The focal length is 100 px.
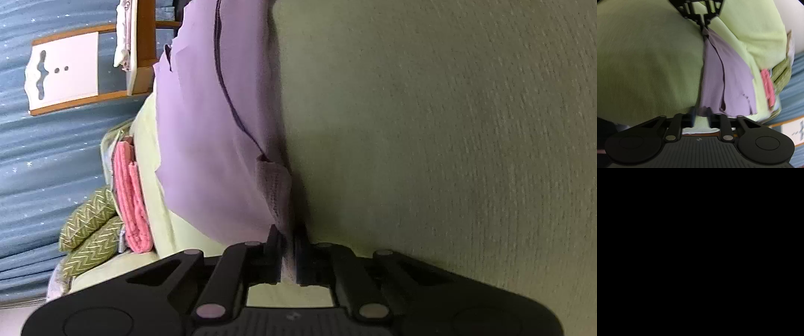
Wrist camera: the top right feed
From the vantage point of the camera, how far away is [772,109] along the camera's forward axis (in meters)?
0.75

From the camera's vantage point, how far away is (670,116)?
0.14 meters

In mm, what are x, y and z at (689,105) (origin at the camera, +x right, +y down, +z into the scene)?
(-18, 33, 163)

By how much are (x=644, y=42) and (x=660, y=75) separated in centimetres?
6.9

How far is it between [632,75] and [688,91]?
0.10 meters

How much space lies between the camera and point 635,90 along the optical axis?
0.11 meters

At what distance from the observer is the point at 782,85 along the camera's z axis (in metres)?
0.77

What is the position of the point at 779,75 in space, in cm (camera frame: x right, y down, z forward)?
(90.3, -12.9, 80.8)

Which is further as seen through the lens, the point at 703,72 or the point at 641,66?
the point at 703,72

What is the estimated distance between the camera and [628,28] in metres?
0.12

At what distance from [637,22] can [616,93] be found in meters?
0.15

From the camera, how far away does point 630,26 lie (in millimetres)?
118

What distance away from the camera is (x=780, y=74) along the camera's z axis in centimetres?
80.3

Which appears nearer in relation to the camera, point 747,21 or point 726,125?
point 726,125

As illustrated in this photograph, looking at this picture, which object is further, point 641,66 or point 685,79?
point 685,79

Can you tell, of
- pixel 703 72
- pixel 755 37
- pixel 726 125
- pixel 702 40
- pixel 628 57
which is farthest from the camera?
pixel 755 37

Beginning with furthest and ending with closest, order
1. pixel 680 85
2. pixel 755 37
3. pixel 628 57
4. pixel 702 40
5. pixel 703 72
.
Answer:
1. pixel 755 37
2. pixel 702 40
3. pixel 703 72
4. pixel 680 85
5. pixel 628 57

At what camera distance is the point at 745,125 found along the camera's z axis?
6.7 centimetres

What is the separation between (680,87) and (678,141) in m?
0.12

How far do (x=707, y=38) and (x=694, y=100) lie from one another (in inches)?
7.26

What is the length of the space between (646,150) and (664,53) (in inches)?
6.15

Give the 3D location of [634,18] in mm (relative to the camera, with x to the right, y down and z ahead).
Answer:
(-136, -141, 127)

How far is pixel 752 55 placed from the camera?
2.413ft
